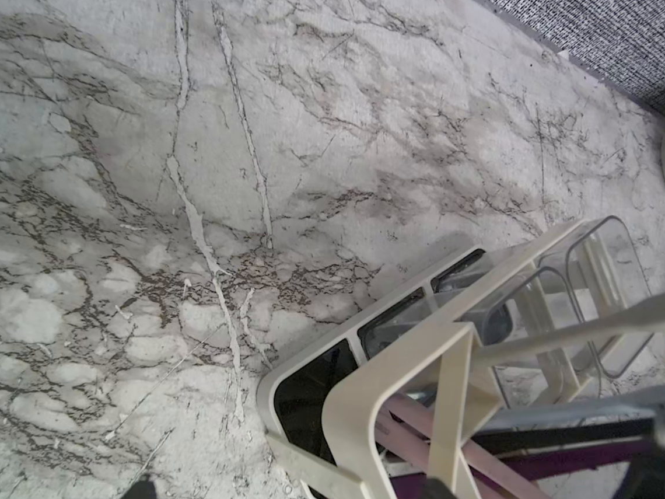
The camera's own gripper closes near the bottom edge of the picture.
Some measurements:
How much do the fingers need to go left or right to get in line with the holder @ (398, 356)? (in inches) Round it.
2 inches right
